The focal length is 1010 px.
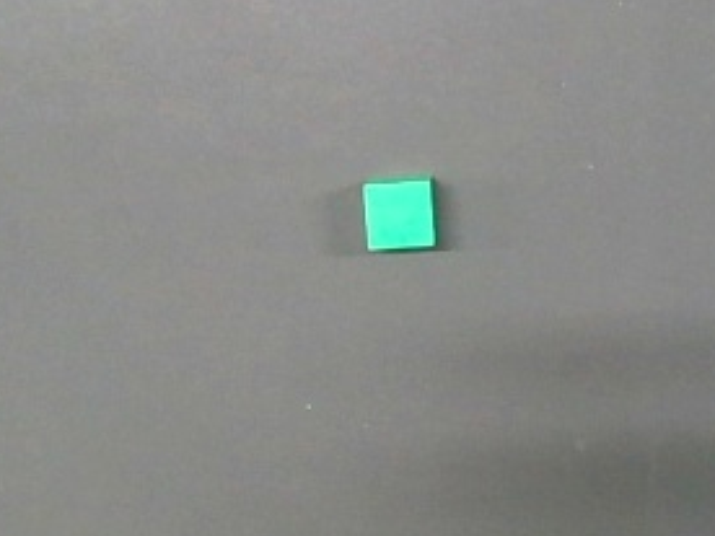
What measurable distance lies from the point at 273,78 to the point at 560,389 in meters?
0.24

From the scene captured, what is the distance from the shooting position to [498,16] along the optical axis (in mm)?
544

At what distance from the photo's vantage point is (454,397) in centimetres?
58.3

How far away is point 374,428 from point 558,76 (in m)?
0.23

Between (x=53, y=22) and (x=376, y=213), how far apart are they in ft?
0.69

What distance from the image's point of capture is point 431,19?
1.801ft

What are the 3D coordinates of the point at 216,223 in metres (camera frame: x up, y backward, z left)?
(0.025, -0.581, 0.080)

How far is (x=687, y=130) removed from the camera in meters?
0.54

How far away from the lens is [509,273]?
0.57m

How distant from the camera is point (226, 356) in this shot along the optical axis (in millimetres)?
593

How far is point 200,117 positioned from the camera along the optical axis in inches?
22.48

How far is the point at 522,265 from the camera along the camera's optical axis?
56.5 cm

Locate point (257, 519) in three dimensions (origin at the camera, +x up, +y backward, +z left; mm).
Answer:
(-150, -607, 59)

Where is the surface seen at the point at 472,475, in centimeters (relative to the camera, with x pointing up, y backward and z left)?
(-12.2, -58.9, -6.8)

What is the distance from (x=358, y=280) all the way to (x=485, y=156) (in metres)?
0.10

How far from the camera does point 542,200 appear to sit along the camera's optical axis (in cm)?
55.8

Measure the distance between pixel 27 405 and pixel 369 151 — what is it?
252mm

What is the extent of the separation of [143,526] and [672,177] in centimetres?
37.2
